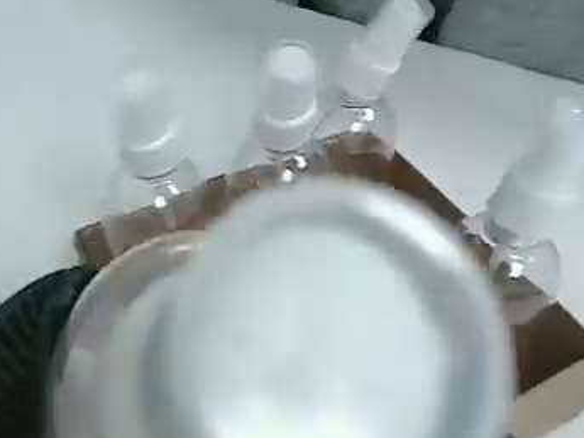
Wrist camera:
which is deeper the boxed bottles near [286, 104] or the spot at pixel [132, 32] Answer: Farther: the spot at pixel [132, 32]
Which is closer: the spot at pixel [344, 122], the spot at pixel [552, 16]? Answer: It looks like the spot at pixel [344, 122] is nearer.
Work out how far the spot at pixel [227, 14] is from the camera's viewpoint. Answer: I'd say 0.537 m.
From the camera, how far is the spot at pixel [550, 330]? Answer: The depth is 0.309 m.
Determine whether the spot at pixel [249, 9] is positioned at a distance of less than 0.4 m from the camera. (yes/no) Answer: no
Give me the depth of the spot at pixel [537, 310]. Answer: Approximately 0.281 m.
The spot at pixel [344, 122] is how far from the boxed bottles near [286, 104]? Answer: roughly 0.054 m
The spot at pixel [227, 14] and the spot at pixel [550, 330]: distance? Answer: Looks like 0.330 m.
